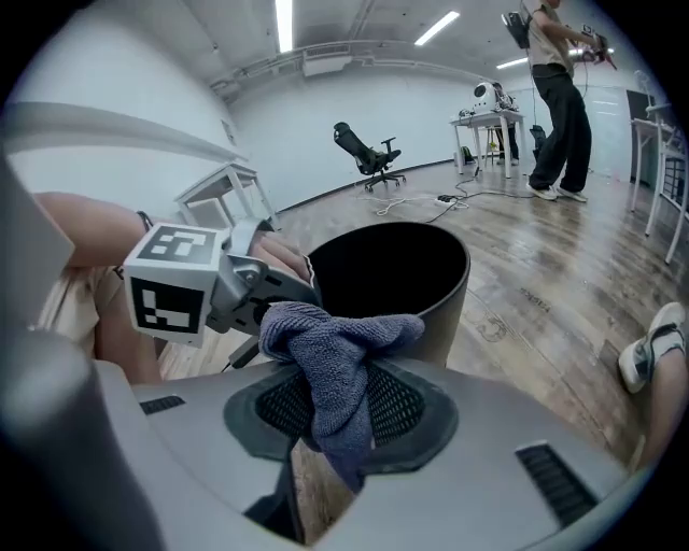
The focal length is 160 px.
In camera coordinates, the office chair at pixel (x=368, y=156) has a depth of 1865 mm.
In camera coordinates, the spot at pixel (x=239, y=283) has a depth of 118 mm.
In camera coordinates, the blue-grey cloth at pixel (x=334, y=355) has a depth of 77 mm.
